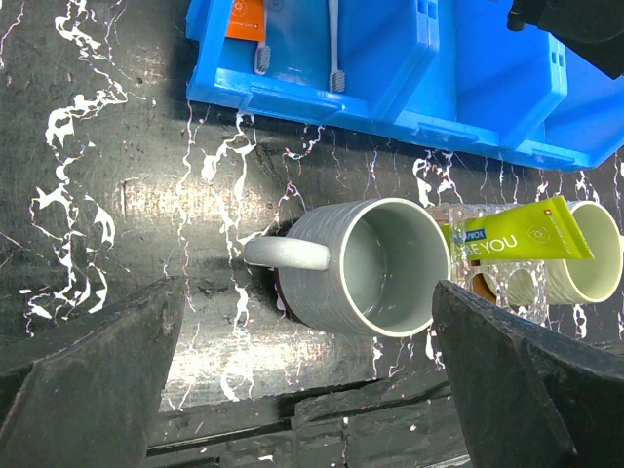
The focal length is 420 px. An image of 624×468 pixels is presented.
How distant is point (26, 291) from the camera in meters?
0.275

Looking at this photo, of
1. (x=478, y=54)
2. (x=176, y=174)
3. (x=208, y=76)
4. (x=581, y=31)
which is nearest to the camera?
(x=581, y=31)

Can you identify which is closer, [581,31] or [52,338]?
[52,338]

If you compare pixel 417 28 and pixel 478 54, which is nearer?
pixel 417 28

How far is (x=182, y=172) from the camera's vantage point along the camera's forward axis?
32.8 centimetres

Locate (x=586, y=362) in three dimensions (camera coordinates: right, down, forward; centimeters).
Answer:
(5.0, 2.3, 7.5)

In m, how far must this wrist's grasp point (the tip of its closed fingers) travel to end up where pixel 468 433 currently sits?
0.067

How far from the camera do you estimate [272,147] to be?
36.4 cm

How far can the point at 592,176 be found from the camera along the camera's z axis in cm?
57.7

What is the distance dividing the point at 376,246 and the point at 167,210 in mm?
171

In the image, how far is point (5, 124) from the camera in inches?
10.93

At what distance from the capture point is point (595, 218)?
38.8 cm

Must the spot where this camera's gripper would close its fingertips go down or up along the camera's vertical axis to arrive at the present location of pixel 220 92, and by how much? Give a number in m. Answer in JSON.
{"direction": "up", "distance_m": 0.118}

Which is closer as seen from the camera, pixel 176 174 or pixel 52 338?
pixel 52 338

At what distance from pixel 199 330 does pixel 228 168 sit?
0.130 metres

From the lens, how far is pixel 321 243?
0.269 metres

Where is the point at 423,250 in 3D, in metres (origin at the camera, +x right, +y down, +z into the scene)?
(0.081, 0.012, 0.307)

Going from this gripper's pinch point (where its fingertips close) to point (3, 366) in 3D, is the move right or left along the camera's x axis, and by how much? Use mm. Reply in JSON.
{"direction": "left", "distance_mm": 52}

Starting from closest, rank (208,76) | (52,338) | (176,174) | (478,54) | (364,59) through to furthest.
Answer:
(52,338) → (208,76) → (176,174) → (364,59) → (478,54)

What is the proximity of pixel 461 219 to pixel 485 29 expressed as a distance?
0.813ft

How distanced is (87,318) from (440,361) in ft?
1.272

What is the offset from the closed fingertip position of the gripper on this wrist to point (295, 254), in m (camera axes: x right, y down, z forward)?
(-0.007, -0.007, 0.098)

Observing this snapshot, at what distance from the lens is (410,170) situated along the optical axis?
431mm

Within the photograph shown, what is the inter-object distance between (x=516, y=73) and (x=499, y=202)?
148 millimetres

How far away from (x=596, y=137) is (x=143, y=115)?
475 millimetres

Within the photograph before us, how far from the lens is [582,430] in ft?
0.218

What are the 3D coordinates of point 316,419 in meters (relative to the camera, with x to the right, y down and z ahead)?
(0.004, 0.160, 0.360)
